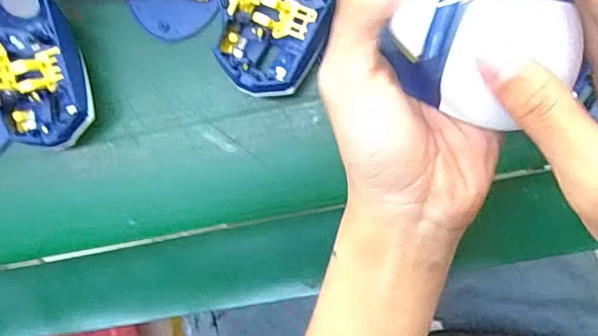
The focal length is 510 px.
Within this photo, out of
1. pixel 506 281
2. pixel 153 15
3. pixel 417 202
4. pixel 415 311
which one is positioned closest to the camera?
pixel 417 202

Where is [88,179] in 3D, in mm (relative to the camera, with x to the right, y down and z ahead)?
(-141, 7, 342)

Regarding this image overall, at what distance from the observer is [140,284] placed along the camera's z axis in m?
0.340

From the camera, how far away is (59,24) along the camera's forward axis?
1.011 feet

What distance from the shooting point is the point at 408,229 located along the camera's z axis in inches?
8.93

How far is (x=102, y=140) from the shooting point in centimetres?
34.0

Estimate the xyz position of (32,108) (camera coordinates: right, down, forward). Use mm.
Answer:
(-175, -40, 331)

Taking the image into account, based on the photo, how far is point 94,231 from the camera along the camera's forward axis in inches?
13.98

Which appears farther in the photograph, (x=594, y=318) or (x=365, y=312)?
(x=594, y=318)

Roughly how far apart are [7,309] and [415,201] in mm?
294

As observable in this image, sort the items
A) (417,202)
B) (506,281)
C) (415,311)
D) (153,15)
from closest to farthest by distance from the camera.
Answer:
(417,202) < (415,311) < (153,15) < (506,281)

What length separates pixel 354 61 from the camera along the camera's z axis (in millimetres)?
203

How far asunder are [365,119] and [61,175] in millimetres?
231

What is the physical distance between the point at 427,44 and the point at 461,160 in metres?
0.057

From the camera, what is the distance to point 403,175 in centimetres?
21.6

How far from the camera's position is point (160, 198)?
0.342m

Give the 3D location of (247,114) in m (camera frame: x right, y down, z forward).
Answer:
(-0.034, -0.036, 0.333)

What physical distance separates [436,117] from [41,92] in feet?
0.835

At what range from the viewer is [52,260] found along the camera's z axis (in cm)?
34.2

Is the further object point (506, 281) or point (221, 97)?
point (506, 281)

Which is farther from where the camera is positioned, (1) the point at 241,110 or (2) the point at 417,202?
(1) the point at 241,110

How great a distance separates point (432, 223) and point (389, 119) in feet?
0.168

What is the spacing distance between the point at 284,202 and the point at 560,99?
7.65 inches
